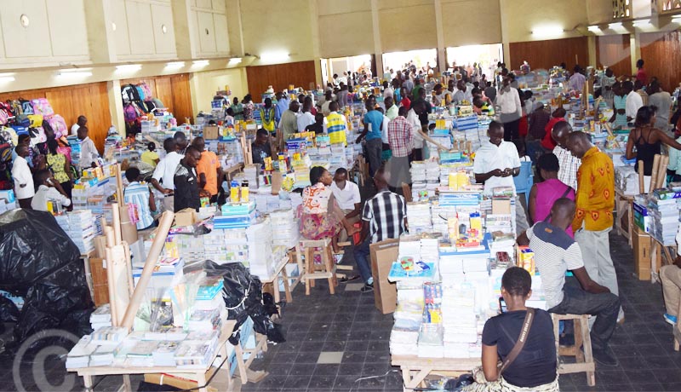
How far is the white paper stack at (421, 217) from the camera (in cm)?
729.3
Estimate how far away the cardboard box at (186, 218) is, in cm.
775.4
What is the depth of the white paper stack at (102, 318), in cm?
609.0
